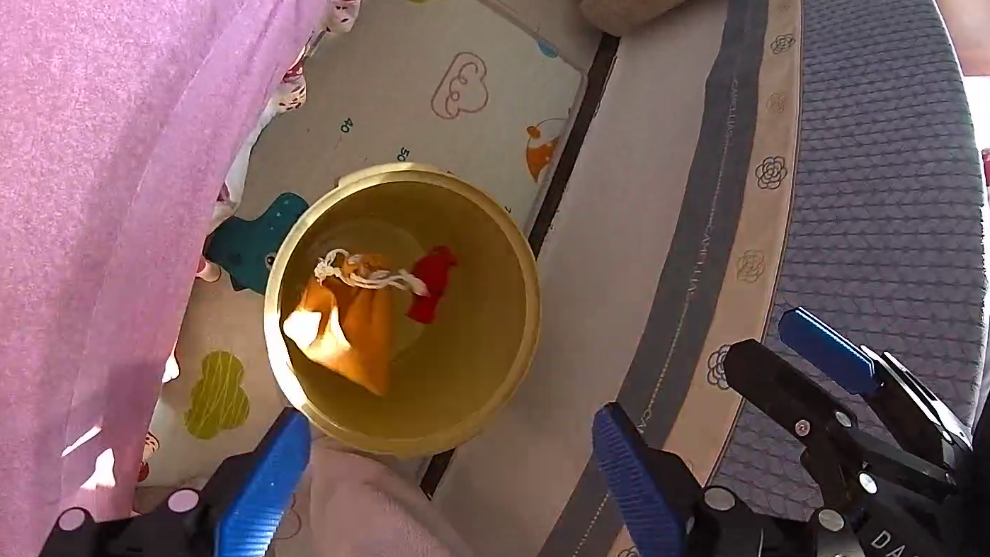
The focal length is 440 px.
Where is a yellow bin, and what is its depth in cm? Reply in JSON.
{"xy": [459, 367], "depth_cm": 55.5}
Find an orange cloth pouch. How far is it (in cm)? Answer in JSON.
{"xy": [341, 322], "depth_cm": 36.6}
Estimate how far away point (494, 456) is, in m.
0.59
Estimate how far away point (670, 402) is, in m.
0.35
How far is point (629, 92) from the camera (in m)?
0.64
